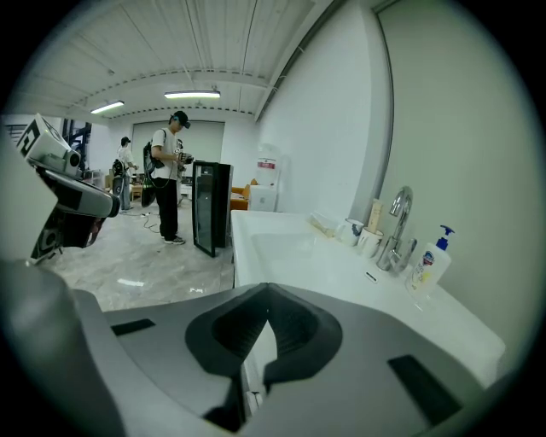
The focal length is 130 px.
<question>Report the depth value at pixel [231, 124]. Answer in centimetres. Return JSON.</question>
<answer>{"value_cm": 319.1}</answer>
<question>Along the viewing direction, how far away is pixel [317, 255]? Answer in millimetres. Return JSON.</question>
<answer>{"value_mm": 536}</answer>
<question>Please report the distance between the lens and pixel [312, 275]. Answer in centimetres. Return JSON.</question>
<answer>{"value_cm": 45.4}</answer>
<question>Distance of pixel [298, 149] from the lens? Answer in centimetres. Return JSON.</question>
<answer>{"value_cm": 106.5}</answer>
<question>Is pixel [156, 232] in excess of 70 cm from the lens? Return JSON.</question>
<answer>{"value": true}</answer>
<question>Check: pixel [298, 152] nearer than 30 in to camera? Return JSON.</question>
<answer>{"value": false}</answer>
